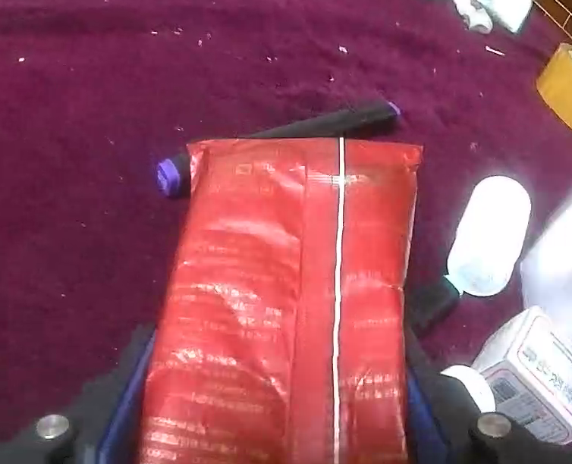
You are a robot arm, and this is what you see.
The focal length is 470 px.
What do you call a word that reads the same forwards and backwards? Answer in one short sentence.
It is called a palindrome.
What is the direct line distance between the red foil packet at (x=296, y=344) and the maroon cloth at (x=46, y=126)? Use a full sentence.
The distance from the red foil packet at (x=296, y=344) to the maroon cloth at (x=46, y=126) is 16.1 cm.
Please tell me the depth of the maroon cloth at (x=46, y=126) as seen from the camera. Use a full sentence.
The depth of the maroon cloth at (x=46, y=126) is 19.2 cm.
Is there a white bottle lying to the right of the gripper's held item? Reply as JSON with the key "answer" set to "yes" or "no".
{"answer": "yes"}
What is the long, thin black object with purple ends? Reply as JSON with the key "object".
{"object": "marker pen"}
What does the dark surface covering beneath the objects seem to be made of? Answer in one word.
Fabric
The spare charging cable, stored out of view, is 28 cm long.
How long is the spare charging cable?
28 cm
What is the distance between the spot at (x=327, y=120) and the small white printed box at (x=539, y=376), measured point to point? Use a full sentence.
Between the spot at (x=327, y=120) and the small white printed box at (x=539, y=376), the distance is 15.6 cm.
